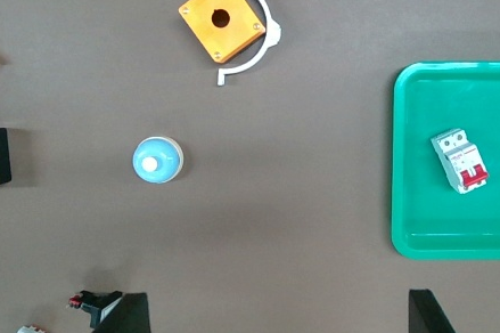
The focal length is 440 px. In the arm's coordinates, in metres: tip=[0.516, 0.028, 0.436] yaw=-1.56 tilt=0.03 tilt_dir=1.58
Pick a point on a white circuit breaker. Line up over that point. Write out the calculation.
White circuit breaker: pixel (460, 159)
Where the gripper would land: (306, 145)
Gap right in the picture: about 0.189 m
Gap up in the picture: about -0.010 m
Picture right, in the arm's axes = (cos(yaw), sin(yaw)) = (cos(-1.56), sin(-1.56)) = (0.011, -1.000)
Picture up, in the arm's axes = (-sin(yaw), cos(yaw)) = (1.000, 0.011)
Move = gap right * picture right + gap up * picture up = 0.189 * (0.011, -1.000) + (-0.010) * (1.000, 0.011) = (-0.008, -0.189) m
Target = tip + move = (0.516, 0.028) + (-0.008, -0.189) = (0.508, -0.161) m
Distance to move = sqrt((-0.008)^2 + (-0.189)^2) = 0.189 m
Lined up before the move (within 0.02 m)? 0.189 >= 0.02, so no
